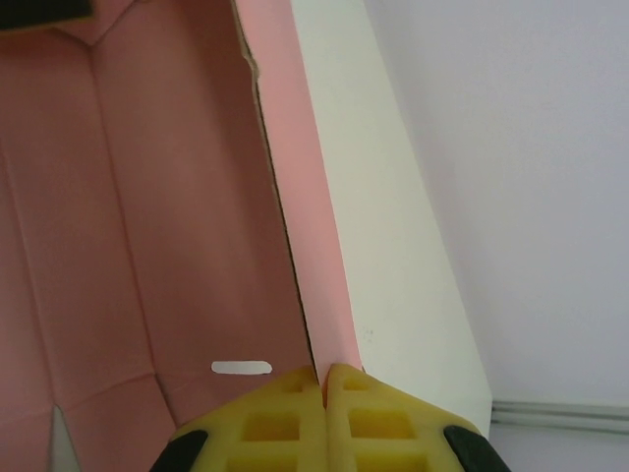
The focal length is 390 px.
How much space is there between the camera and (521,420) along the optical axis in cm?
62.2

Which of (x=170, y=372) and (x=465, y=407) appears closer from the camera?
(x=170, y=372)

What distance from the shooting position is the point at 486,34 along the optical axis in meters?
0.426

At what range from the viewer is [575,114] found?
0.421 metres

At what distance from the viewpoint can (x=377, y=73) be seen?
442 mm

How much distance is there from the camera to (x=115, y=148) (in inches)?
6.56

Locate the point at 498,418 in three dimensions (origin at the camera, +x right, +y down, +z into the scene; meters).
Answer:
(0.306, 0.307, 0.639)

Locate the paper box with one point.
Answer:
(148,217)

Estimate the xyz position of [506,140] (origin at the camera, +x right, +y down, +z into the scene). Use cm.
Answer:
(23.1, -11.6, 46.4)

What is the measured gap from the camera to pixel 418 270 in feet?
1.465

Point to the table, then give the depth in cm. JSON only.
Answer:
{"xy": [383, 247], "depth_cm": 37.7}

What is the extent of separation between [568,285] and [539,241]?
0.243ft

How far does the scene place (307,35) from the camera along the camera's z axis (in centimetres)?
32.2

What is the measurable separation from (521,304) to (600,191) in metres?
0.186

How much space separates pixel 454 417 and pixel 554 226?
50.0cm

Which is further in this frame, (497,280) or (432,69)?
(497,280)

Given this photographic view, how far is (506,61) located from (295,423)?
1.568ft

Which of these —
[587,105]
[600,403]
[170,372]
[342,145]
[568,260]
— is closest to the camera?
[170,372]

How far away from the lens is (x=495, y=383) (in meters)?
0.626
